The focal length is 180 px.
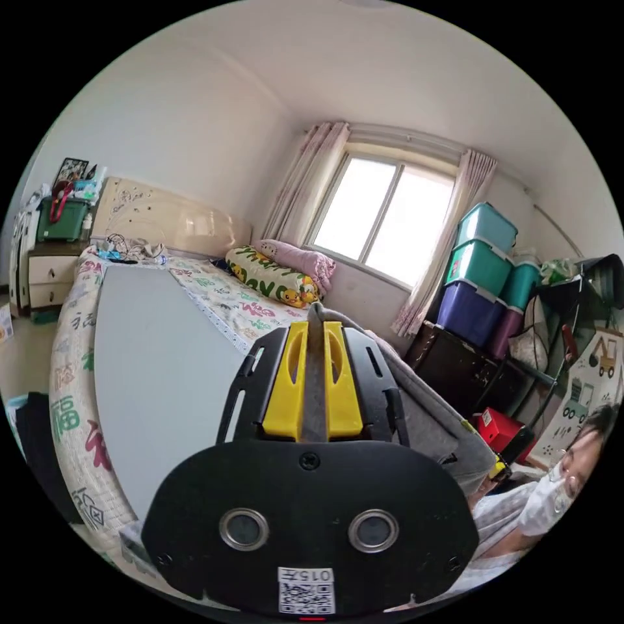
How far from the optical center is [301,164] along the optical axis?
123.39 inches

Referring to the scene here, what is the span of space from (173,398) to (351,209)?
404.8 centimetres

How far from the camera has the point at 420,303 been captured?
8.001 feet

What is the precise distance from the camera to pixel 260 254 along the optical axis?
2.95 meters

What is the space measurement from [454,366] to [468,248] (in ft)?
4.59

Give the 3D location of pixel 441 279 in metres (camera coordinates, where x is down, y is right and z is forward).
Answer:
(-0.560, 1.815, 2.194)

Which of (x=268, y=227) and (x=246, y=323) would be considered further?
(x=268, y=227)

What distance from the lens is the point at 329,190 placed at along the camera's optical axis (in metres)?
3.46

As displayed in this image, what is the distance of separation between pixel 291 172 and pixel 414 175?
262.9 cm

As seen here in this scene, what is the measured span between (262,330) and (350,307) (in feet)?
6.93

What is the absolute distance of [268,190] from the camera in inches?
142.42

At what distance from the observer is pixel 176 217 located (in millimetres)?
2397

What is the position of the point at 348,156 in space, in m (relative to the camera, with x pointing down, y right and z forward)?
(-3.768, 0.809, 3.225)

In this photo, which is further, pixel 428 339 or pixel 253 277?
pixel 253 277

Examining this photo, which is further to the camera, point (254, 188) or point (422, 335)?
point (254, 188)

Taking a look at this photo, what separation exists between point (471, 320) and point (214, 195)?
4671mm

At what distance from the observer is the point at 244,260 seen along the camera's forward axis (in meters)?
2.77

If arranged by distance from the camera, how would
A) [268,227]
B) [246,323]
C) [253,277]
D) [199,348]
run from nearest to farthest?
[199,348] → [246,323] → [253,277] → [268,227]

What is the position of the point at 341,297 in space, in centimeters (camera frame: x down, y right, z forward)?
(-38.5, 49.9, 328.0)

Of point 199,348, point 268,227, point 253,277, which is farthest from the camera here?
point 268,227

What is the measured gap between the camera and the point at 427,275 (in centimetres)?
235.6

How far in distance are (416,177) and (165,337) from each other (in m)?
4.55

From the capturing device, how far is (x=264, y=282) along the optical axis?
8.311 ft
